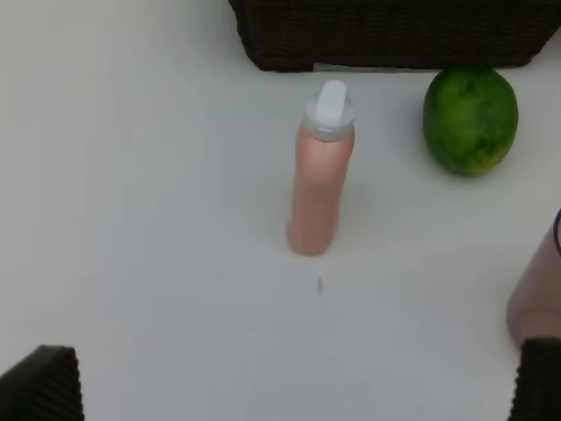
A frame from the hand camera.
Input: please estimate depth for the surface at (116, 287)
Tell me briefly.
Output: I'd say 16.3 inches.
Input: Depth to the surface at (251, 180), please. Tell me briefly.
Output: Its depth is about 18.4 inches.
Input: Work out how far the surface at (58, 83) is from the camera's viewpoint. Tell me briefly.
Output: 20.0 inches from the camera.
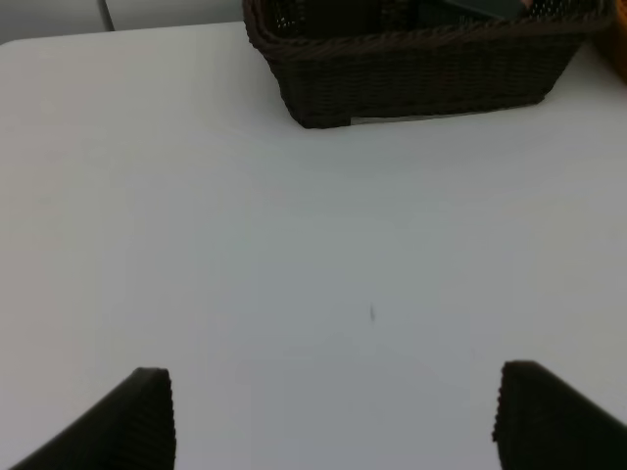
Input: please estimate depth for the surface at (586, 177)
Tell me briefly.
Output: I'd say 19.1 inches.
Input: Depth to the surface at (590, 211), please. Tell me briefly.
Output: Its depth is about 18.3 inches.
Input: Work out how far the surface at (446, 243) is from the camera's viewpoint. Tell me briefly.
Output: 17.6 inches from the camera.
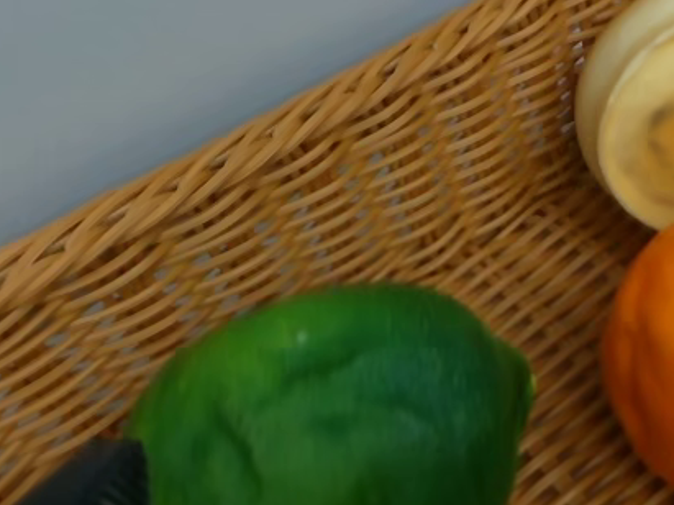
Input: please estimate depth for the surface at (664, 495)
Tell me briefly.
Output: I'd say 9.4 inches.
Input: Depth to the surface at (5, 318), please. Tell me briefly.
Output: Its depth is about 8.4 inches.
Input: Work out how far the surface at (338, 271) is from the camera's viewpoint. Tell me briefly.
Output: 10.3 inches from the camera.
